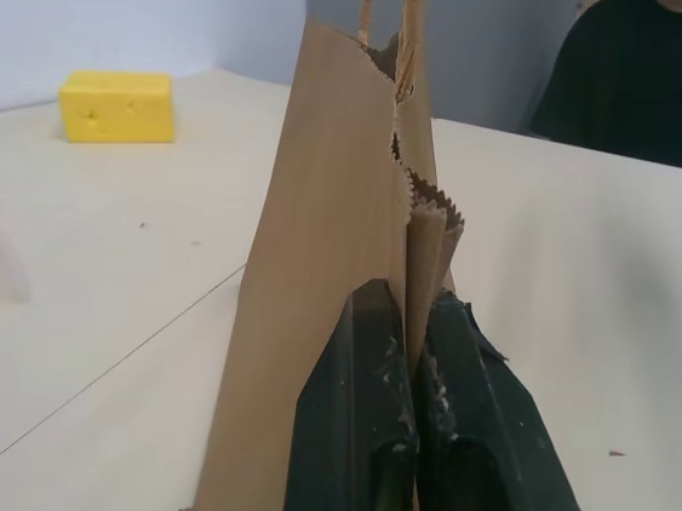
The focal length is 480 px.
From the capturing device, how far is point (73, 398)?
0.210 meters

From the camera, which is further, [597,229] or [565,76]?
[565,76]

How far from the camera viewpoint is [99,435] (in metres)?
0.197

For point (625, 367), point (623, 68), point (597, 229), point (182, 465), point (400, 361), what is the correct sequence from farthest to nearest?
1. point (623, 68)
2. point (597, 229)
3. point (625, 367)
4. point (182, 465)
5. point (400, 361)

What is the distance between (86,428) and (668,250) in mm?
426

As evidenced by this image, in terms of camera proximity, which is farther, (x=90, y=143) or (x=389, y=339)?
(x=90, y=143)

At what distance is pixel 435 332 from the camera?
0.068 meters

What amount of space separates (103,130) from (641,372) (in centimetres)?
47.8

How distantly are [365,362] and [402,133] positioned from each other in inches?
1.66

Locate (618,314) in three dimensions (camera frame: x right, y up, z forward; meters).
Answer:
(0.178, -0.038, 0.298)

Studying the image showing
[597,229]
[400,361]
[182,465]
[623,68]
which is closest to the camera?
[400,361]

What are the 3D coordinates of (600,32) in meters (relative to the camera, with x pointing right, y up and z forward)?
(0.474, 0.410, 0.847)

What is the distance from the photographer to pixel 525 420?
0.061m

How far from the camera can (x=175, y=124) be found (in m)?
0.534

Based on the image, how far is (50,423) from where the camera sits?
20.1cm

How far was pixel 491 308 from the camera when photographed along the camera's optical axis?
11.42 inches

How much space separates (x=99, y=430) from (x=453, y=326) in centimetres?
18.5

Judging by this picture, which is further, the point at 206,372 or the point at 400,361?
the point at 206,372

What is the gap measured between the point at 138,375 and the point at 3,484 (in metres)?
0.062

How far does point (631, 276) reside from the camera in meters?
0.340

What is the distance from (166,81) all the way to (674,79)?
848 mm

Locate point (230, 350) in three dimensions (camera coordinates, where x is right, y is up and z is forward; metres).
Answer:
(-0.054, -0.046, 0.234)

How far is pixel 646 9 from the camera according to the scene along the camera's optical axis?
82.3cm
